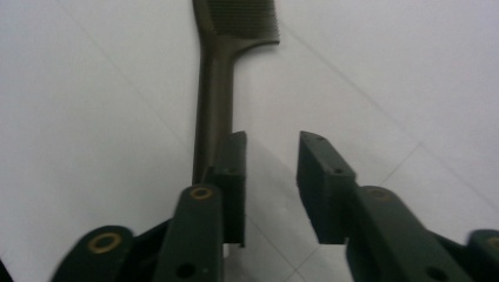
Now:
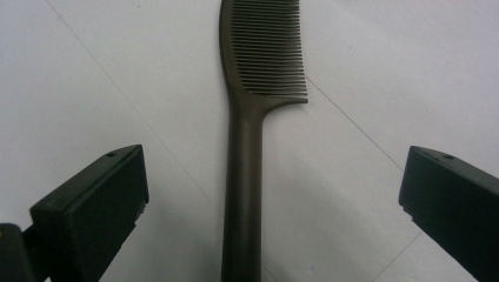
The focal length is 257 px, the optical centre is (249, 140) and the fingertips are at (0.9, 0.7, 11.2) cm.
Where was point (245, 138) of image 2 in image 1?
[215, 75]
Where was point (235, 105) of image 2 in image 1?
[207, 46]
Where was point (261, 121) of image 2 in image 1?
[233, 61]
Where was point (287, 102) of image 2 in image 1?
[259, 43]
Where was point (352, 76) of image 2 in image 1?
[326, 19]
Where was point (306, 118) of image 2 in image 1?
[279, 60]
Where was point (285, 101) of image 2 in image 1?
[257, 42]
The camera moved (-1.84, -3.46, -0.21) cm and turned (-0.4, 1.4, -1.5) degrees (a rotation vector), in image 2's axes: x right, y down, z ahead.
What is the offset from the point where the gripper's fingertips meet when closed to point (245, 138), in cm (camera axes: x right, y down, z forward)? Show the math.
Match in image 1: (215, 75)
Lens distortion: small
Without the rotation = (215, 75) rotated by (0.4, -1.4, 1.5) degrees = (210, 72)
Parallax in y = 72 - 138 = -66 px
Pixels from centre = 72 - 140 = -68 px
Depth = (focal length * move down - pixels from centre * move ahead) / parallax = (257 * (-3.46) - (-68) * (-0.21)) / (-66) = (-889.22 - 14.28) / (-66) = -903.5 / (-66) = 13.7 cm
Right of the camera = (x - centre x) * depth / focal length = (245 - 249) * 13.7 / 257 = -0.2 cm
Down from the camera = (y - centre y) * depth / focal length = (138 - 140) * 13.7 / 257 = -0.1 cm
From the fingertips = (right, down, depth) - fingertips = (-0.2, -0.1, 13.7) - (0.9, 0.7, 11.2) = (-1.1, -0.8, 2.5) cm
Between the fingers? no
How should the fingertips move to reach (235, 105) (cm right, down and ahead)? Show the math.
Match in image 1: (207, 46)
Lens distortion: small
Without the rotation = (207, 46) rotated by (0.4, -1.4, 1.5) degrees = (203, 42)
Parallax in y = 42 - 105 = -63 px
Pixels from centre = 42 - 140 = -98 px
Depth = (focal length * move down - pixels from centre * move ahead) / parallax = (257 * (-3.46) - (-98) * (-0.21)) / (-63) = (-889.22 - 20.58) / (-63) = -909.8 / (-63) = 14.4 cm
Right of the camera = (x - centre x) * depth / focal length = (235 - 249) * 14.4 / 257 = -0.8 cm
Down from the camera = (y - centre y) * depth / focal length = (105 - 140) * 14.4 / 257 = -2.0 cm
From the fingertips = (right, down, depth) - fingertips = (-0.8, -2.0, 14.4) - (0.9, 0.7, 11.2) = (-1.7, -2.7, 3.2) cm
Between the fingers? no
